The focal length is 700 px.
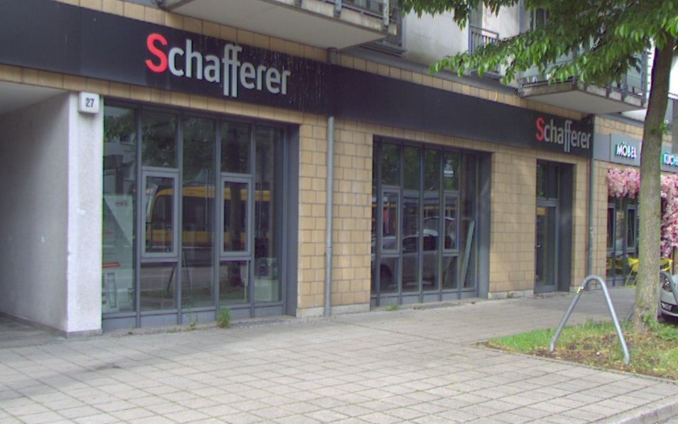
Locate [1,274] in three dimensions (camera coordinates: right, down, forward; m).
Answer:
(-5.09, 0.90, 10.30)

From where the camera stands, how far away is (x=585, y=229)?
1740 cm

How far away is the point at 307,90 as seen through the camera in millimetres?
10892

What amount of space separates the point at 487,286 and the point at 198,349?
27.4ft

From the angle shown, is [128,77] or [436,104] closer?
[128,77]

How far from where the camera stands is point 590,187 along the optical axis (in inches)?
692

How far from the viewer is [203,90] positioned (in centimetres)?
964

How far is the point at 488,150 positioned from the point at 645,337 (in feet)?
21.5

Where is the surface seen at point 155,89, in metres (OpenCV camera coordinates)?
(-2.44, -1.57, 9.30)

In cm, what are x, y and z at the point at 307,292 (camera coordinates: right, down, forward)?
(-52, 124, 1116)

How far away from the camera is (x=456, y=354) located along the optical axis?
8.24 meters

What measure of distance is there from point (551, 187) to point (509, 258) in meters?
4.17

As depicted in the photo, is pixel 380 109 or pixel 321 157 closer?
pixel 321 157

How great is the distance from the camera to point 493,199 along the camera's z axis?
1486cm

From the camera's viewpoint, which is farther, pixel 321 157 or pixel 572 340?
pixel 321 157

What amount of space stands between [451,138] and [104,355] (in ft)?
27.5

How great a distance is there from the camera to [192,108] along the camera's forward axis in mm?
10036

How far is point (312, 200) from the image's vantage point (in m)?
11.2

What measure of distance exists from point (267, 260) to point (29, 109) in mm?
5779

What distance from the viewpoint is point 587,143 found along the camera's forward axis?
17.1 meters

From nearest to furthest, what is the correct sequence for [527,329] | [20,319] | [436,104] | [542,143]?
[20,319], [527,329], [436,104], [542,143]

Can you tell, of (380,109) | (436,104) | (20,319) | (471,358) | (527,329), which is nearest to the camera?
(471,358)

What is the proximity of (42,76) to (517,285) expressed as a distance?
10.7 m
